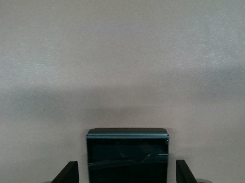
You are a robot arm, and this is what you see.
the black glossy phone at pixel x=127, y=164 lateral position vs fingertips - 1 mm to the right
